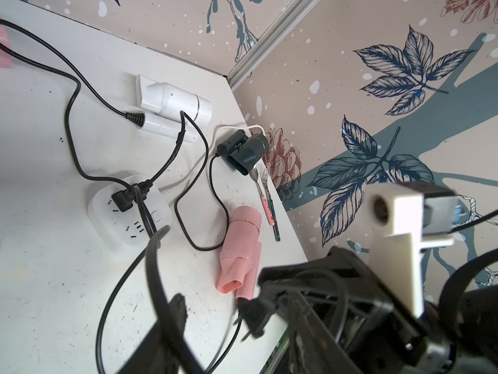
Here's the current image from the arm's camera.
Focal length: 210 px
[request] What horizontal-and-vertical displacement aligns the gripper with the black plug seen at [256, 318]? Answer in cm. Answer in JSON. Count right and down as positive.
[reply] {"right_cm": 1.7, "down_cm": 7.8}
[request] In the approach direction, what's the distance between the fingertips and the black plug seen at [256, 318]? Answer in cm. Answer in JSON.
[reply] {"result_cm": 4.2}
